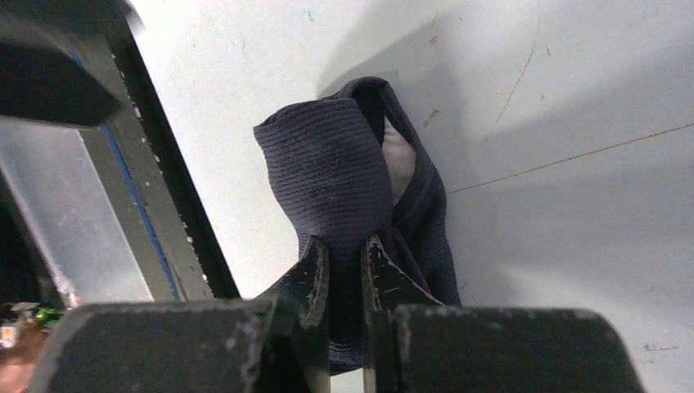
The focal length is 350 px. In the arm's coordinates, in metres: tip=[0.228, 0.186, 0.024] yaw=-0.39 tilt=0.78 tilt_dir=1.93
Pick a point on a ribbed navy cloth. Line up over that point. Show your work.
Ribbed navy cloth: pixel (319, 138)
Going straight down, the gripper lands at: (372, 222)
Gap right in the image ≈ -0.003 m
Gap up in the image ≈ 0.044 m
Image right, in the arm's axes = (cos(yaw), sin(yaw)) = (cos(-0.39), sin(-0.39)) = (0.925, -0.380)
Image up, in the arm's axes = (-sin(yaw), cos(yaw)) = (0.380, 0.925)
Move = gap right × image right + gap up × image up = -0.003 × (0.925, -0.380) + 0.044 × (0.380, 0.925) = (0.014, 0.042) m
Target = tip + move = (0.228, 0.186) + (0.014, 0.042) = (0.242, 0.228) m
Distance to move = √(0.014² + 0.042²) = 0.044 m
Lined up before the move (within 0.02 m)? 0.044 ≥ 0.02, so no
